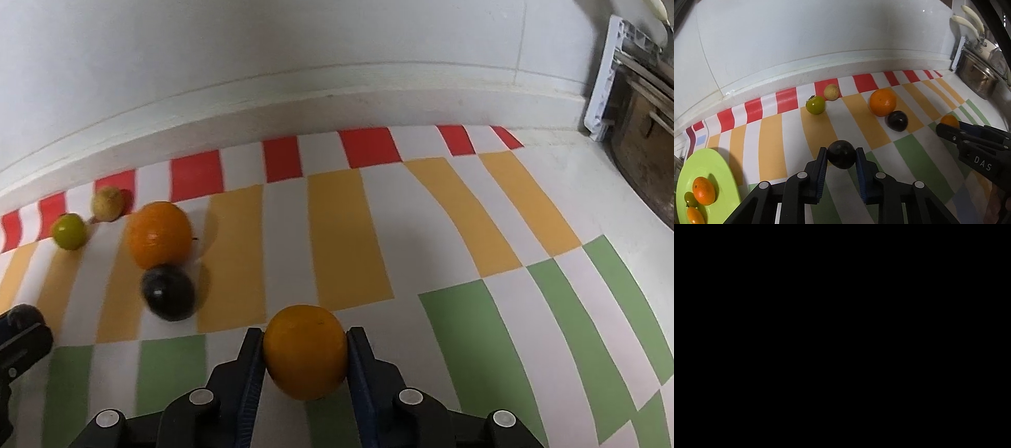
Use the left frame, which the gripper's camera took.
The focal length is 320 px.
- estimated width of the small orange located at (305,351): 3.0 centimeters
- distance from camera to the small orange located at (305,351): 10.4 centimeters
